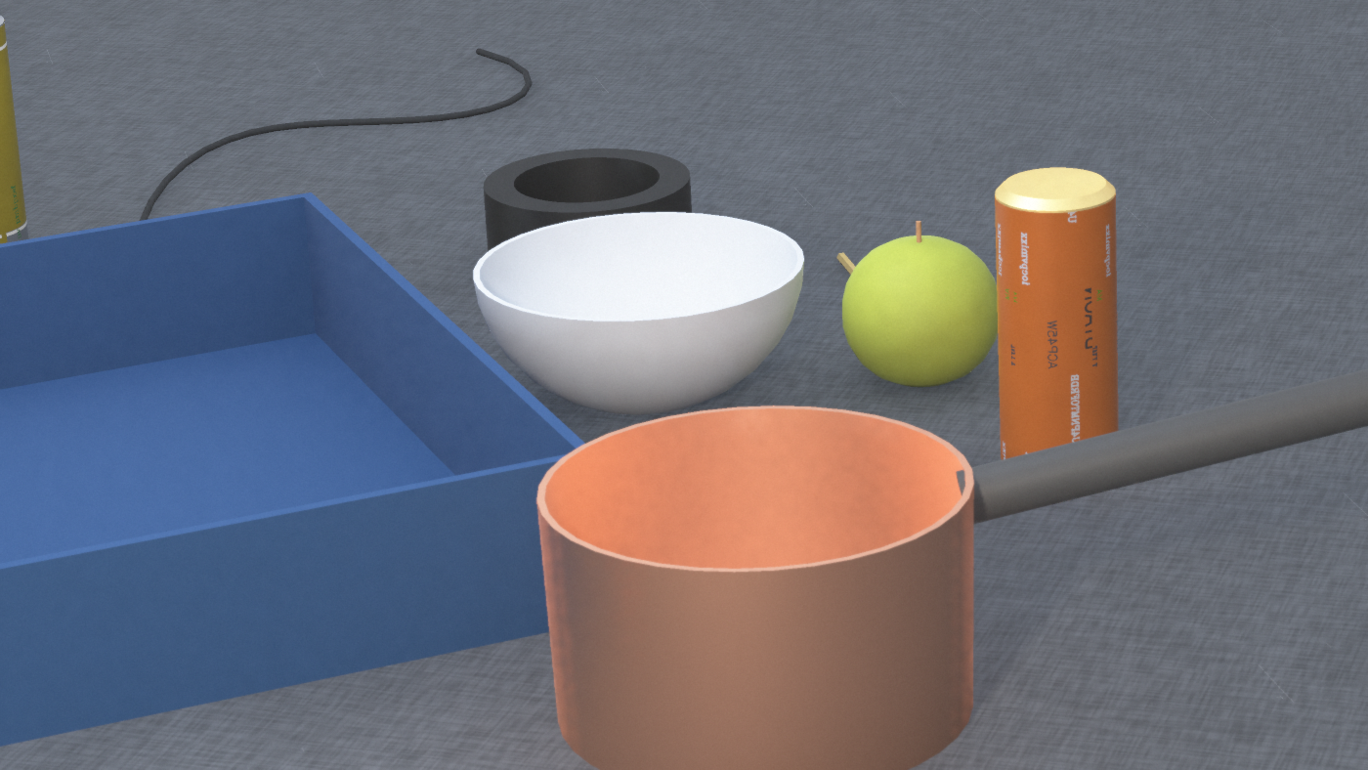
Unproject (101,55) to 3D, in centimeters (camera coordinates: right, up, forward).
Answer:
(-36.7, 20.7, 255.4)

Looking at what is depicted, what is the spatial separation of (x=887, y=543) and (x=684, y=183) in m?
0.479

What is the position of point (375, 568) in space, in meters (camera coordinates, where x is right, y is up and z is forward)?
(-0.125, -0.074, 1.650)

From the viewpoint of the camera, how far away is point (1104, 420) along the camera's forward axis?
180.6 centimetres

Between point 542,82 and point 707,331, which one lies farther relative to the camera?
point 542,82

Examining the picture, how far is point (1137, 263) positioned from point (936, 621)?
0.581 meters

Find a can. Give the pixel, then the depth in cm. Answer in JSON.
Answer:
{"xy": [1055, 309], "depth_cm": 177.9}

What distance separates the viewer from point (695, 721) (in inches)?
60.13

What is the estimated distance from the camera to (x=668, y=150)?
2307 millimetres

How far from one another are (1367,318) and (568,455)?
54.1cm

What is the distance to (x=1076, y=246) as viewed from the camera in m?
1.770

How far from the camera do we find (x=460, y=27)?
8.441ft

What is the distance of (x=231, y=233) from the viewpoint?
2.006 meters

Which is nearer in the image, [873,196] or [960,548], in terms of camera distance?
[960,548]

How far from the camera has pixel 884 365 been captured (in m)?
1.913

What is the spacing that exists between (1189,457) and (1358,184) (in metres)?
0.652

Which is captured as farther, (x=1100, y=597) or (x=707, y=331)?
(x=707, y=331)

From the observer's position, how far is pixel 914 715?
5.074ft

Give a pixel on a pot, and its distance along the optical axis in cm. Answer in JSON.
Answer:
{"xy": [829, 625], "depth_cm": 151.2}
